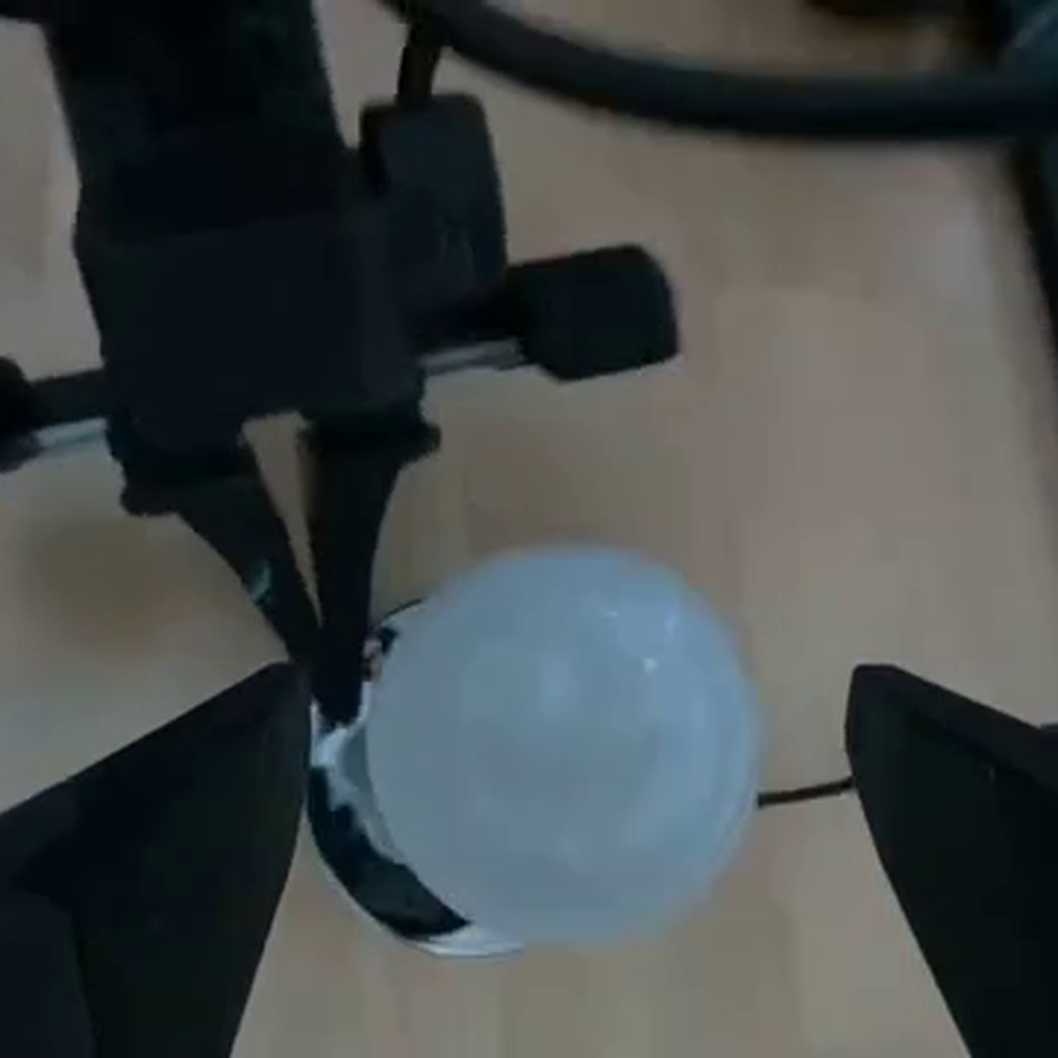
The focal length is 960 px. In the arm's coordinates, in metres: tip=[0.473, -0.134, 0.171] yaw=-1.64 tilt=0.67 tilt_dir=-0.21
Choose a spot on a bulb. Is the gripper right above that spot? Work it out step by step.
Bulb: at (551, 739)
Going straight down, the gripper lands at: (519, 735)
Offset right in the picture ≈ 0.005 m
Offset up in the picture ≈ -0.001 m
Picture right, in the arm's axes = (cos(yaw), sin(yaw)) = (cos(-1.64), sin(-1.64)) = (-0.069, -0.998)
Picture up, in the arm's axes = (-sin(yaw), cos(yaw)) = (0.998, -0.069)
Move = offset right · picture right + offset up · picture up = 0.005 · (-0.069, -0.998) + (-0.001) · (0.998, -0.069) = (-0.001, -0.005) m
Target = tip + move = (0.473, -0.134) + (-0.001, -0.005) = (0.472, -0.139) m
Length of the move = √((-0.001)² + (-0.005)²) = 0.005 m
Lined up (within 0.02 m)? 0.005 < 0.02, so yes
